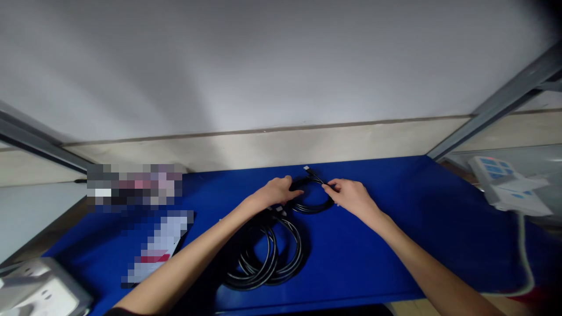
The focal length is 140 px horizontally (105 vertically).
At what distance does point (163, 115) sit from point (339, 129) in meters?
0.435

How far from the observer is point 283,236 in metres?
0.309

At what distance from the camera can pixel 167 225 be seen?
0.361 meters

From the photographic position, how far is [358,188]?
311 mm

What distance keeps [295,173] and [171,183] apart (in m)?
0.365

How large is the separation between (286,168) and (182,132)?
325mm

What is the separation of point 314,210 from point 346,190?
110 mm

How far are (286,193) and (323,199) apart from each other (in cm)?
14.5

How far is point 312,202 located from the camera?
386mm

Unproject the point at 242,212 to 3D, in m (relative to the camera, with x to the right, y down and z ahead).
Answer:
(-0.067, 0.123, 0.238)

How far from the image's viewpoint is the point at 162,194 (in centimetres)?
38.9

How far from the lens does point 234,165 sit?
0.462 meters

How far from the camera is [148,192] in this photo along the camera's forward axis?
379mm

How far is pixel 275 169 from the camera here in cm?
45.9

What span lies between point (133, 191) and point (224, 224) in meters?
0.329

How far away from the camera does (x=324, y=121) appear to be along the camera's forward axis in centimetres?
36.7

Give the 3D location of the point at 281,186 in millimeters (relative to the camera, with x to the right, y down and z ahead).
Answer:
(2, 81, 302)

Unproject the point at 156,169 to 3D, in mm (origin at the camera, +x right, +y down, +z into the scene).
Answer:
(-344, 39, 383)
